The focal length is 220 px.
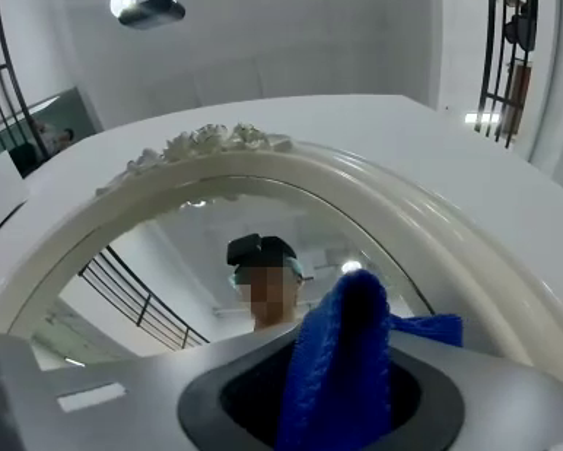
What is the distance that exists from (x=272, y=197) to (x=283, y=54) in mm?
3854

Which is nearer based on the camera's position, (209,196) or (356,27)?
(209,196)

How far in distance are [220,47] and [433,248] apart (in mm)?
4170

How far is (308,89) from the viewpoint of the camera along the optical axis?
3398 millimetres

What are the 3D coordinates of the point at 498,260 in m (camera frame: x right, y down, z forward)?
(0.108, 0.020, 0.079)

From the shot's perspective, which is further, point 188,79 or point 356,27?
point 188,79

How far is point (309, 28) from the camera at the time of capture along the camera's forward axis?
2710 mm

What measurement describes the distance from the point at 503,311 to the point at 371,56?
425.7 cm

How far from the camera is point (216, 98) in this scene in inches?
139.82

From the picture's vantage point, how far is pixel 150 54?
2969 millimetres

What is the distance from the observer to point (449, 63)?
7.750ft

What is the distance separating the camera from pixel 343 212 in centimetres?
18.2

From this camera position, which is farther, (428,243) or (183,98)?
(183,98)

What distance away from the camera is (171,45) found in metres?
2.91

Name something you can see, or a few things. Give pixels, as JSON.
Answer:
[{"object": "cloth", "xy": [327, 415]}]

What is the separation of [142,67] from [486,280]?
4801mm

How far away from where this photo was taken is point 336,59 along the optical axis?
9.869ft

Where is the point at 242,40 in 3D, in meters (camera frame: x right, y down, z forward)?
(-0.734, -2.880, 2.876)
